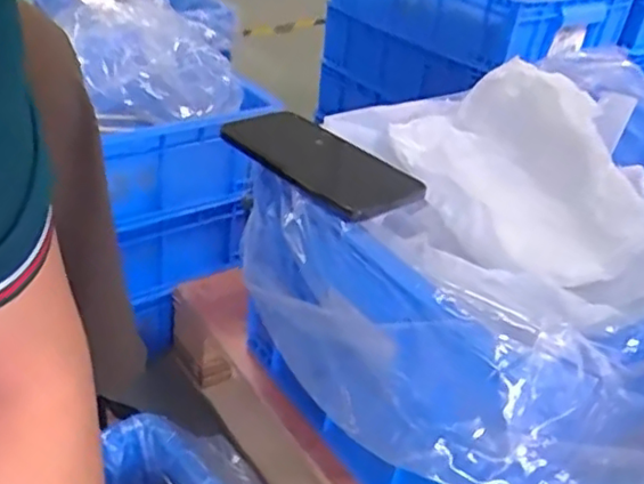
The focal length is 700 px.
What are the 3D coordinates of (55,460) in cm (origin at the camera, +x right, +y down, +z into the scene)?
(-12.1, 9.9, 31.5)

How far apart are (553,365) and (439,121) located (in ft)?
0.99

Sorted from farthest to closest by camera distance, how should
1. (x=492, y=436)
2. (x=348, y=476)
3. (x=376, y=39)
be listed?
(x=376, y=39) → (x=348, y=476) → (x=492, y=436)

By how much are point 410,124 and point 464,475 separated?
31.3cm

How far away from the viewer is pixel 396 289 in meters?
0.43

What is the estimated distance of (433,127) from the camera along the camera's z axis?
596 millimetres

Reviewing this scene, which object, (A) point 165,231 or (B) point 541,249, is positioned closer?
(B) point 541,249

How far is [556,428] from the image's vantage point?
35.7 cm

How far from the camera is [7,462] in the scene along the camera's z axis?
304 millimetres

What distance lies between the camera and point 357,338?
1.499 feet

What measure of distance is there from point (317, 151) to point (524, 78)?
0.19m

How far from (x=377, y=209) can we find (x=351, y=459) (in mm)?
262

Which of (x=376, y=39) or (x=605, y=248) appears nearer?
(x=605, y=248)

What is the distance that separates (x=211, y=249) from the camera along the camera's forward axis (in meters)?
0.86

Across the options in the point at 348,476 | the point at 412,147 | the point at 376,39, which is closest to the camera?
the point at 412,147

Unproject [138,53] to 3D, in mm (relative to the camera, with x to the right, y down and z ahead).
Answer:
(-232, -238, 877)

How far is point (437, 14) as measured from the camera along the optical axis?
1083 mm

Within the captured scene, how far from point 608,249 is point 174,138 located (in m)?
0.45

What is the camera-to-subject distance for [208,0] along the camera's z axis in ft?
5.48

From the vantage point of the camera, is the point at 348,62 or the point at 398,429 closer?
the point at 398,429

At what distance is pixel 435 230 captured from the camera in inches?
22.14

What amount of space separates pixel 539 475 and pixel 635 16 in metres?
1.05

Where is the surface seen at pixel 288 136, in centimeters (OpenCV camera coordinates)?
(-2.6, -8.3, 55.2)
